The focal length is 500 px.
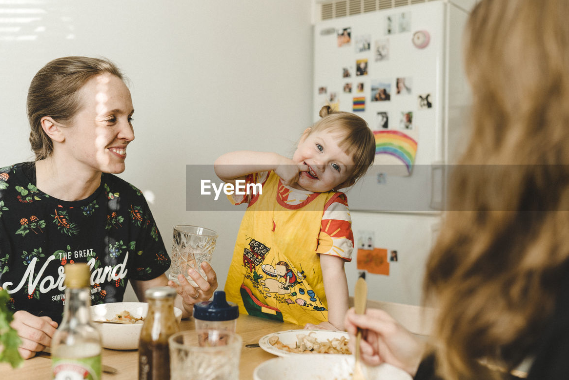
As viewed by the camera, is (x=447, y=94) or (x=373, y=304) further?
(x=447, y=94)

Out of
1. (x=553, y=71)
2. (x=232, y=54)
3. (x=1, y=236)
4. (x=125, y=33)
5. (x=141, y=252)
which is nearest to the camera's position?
(x=553, y=71)

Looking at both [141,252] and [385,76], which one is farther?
[385,76]

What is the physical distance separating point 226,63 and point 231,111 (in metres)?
0.23

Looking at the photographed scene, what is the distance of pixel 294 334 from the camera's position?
1.02m

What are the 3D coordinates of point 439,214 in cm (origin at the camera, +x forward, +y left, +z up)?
(65, -20, -3)

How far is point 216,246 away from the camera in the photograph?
2.40 metres

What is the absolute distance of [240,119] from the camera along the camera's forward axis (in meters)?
2.53

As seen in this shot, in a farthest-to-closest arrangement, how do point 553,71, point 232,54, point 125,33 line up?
point 232,54
point 125,33
point 553,71

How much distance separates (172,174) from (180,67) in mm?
480

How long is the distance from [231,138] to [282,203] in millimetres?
1000

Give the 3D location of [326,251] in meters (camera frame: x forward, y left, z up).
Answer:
(1.39, -0.12, -0.17)

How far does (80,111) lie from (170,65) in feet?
2.83

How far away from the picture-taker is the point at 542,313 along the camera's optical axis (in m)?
0.53

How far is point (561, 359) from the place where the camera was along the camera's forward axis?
45 cm

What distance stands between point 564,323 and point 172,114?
193 cm

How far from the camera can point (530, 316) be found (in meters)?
0.52

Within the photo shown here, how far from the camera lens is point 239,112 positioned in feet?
8.26

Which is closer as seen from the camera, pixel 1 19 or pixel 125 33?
pixel 1 19

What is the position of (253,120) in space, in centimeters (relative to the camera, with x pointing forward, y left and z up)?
(260, 16, 36)

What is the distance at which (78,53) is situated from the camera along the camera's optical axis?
5.99ft

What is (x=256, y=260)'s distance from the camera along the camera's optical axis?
1.49 meters

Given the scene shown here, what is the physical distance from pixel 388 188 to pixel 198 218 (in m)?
1.01
